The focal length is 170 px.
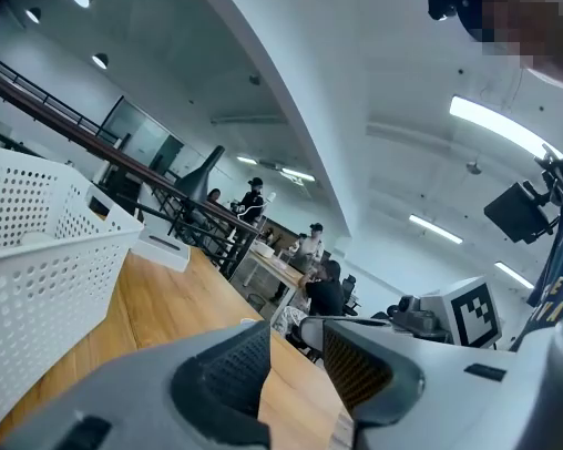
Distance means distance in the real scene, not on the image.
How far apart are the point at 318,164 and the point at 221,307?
2.078 meters

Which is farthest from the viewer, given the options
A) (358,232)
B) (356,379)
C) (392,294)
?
(358,232)

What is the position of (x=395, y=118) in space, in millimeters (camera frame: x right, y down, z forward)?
(1669, -1671, 1999)

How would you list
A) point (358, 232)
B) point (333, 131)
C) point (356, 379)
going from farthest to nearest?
point (358, 232) > point (333, 131) > point (356, 379)

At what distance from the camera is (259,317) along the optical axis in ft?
1.975

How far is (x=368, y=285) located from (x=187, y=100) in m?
7.451

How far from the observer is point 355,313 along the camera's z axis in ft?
10.767

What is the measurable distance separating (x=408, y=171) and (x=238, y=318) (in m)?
3.603

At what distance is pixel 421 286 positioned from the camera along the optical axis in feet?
10.513

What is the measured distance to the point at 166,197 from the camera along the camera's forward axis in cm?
348.9

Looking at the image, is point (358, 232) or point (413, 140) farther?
point (358, 232)

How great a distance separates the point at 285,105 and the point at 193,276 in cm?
163.0

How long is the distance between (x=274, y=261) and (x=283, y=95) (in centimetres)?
174.8

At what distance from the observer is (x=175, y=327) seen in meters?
0.324

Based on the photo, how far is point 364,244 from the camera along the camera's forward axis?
431.9 cm

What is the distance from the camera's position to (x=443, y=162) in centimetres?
192.0

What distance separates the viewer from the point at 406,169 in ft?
8.681

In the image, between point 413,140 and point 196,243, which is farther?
point 196,243

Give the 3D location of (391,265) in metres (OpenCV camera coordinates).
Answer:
(2.898, 1.035, 3.774)

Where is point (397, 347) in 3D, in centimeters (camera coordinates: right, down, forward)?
(4.9, 5.2, 5.0)

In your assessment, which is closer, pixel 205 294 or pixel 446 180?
pixel 205 294

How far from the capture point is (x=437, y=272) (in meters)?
3.118

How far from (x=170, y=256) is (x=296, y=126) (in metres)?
1.703
